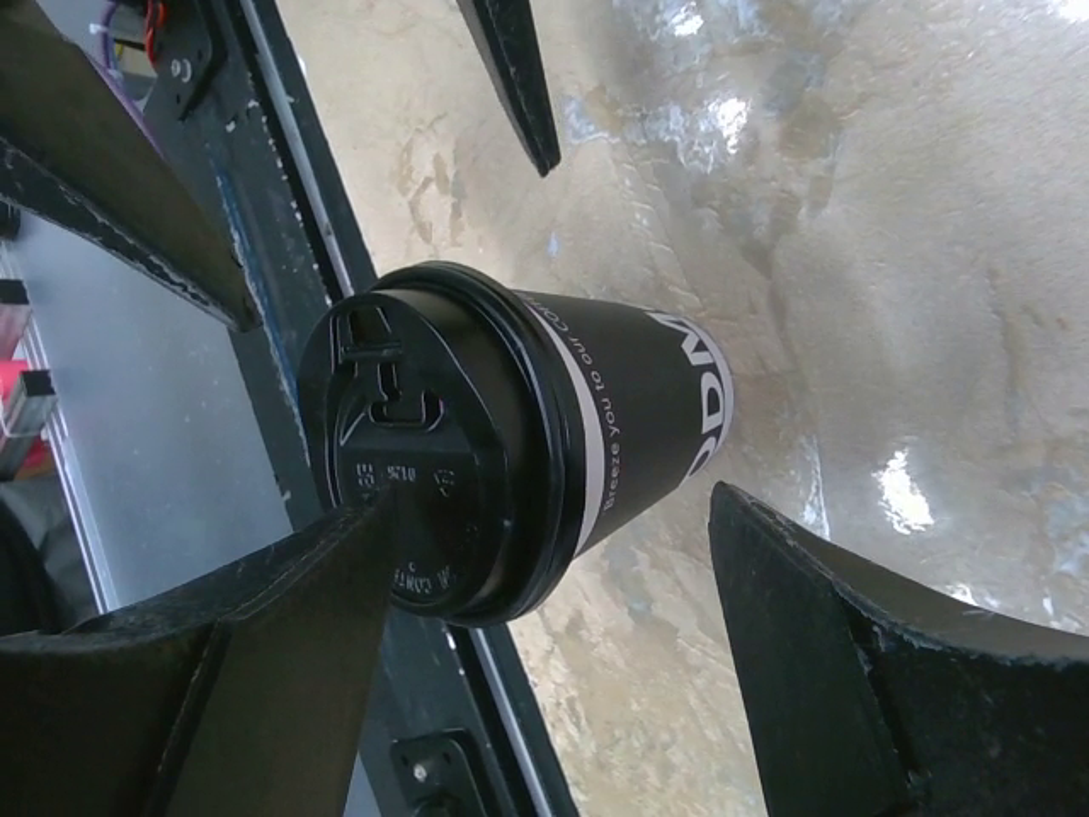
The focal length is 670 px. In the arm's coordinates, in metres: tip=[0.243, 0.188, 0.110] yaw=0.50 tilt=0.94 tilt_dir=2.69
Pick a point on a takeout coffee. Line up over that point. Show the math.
Takeout coffee: pixel (509, 443)
Spot straight below the gripper: (551, 499)
Gap right in the image: about 0.003 m
Gap up in the image: about 0.016 m
Image right, in the arm's axes = (cos(yaw), sin(yaw)) = (cos(0.50), sin(0.50)) = (0.878, 0.479)
Image up, in the arm's axes = (-sin(yaw), cos(yaw)) = (-0.479, 0.878)
Move = gap right * image right + gap up * image up = 0.003 * (0.878, 0.479) + 0.016 * (-0.479, 0.878) = (-0.005, 0.015) m
Target = tip + move = (0.243, 0.188) + (-0.005, 0.015) = (0.238, 0.203) m
Distance to move = sqrt((-0.005)^2 + 0.015^2) = 0.016 m
Lined up to begin with (within 0.02 m)? 0.016 < 0.02, so yes
